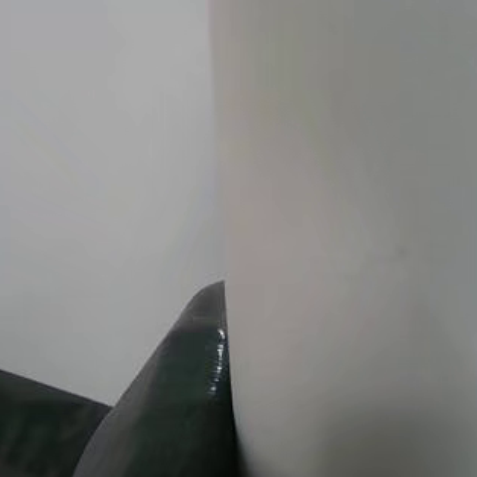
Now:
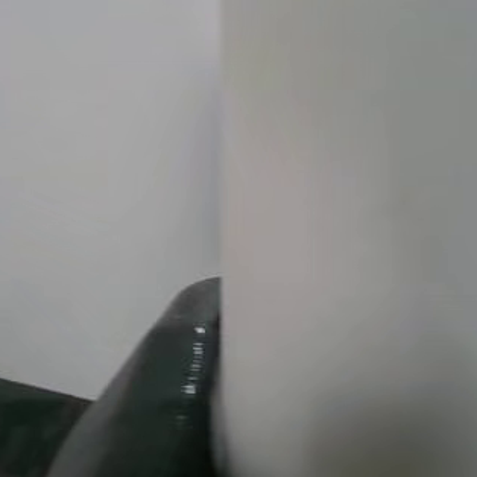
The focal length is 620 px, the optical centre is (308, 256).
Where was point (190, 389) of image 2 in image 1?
on the gripper
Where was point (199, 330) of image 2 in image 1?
on the gripper
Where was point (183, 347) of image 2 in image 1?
on the gripper
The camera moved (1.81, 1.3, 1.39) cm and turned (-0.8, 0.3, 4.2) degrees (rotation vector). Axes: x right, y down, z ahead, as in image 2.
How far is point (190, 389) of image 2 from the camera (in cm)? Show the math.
In image 1: it moves with the camera, so can't triangulate
Depth ≈ 6.0 cm
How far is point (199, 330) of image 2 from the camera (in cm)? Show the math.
In image 1: it moves with the camera, so can't triangulate
Depth ≈ 6.9 cm
